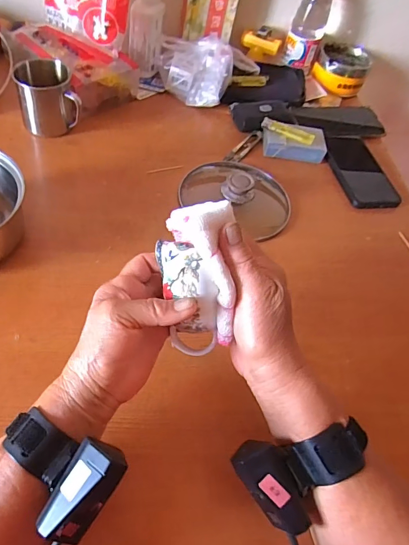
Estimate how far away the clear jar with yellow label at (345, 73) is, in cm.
73.3
